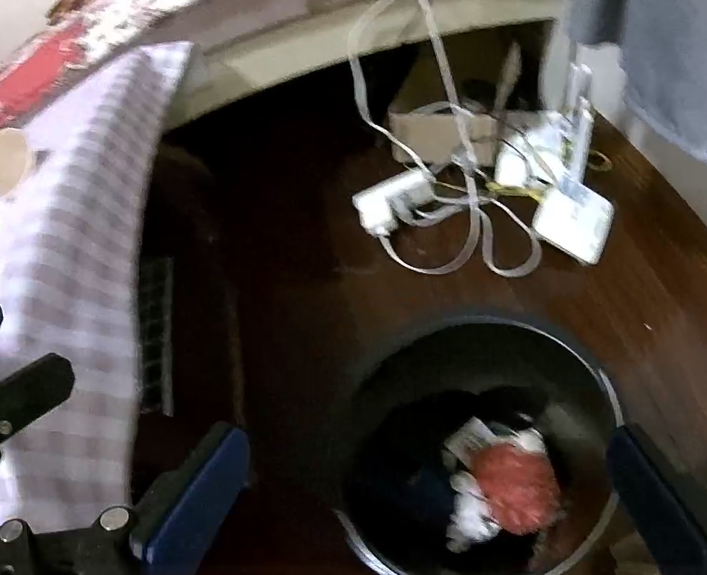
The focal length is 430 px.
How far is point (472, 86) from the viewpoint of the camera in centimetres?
86.1

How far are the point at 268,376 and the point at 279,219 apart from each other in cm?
32.6

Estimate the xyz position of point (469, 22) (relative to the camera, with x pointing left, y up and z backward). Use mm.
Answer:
(-179, 459, -620)

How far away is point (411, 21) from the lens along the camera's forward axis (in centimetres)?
59.4

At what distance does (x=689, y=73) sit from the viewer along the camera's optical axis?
266 mm

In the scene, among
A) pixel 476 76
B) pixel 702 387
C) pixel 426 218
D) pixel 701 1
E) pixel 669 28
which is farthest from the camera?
pixel 476 76

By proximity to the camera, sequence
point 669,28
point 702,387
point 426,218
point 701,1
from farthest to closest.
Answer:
point 426,218
point 702,387
point 669,28
point 701,1

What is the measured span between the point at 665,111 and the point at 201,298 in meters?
0.675

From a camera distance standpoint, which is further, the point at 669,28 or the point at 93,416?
the point at 669,28

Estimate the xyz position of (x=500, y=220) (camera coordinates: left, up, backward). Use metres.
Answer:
(-0.250, 0.118, -0.701)

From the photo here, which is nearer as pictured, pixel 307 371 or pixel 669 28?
pixel 669 28

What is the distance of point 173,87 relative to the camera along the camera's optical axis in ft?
1.693

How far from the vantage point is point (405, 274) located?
69.0cm

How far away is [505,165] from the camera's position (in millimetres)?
735

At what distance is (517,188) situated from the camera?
703mm

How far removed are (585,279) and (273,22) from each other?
0.629 metres

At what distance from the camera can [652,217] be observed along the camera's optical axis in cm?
61.6

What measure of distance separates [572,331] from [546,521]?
11.86 inches

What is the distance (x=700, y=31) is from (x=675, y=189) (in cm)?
41.9

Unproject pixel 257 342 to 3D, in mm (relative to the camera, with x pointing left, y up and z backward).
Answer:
(158, -87, -686)

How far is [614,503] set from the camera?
23.8 centimetres

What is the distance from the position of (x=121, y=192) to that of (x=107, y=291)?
4.53 inches

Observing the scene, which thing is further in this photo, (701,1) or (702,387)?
(702,387)
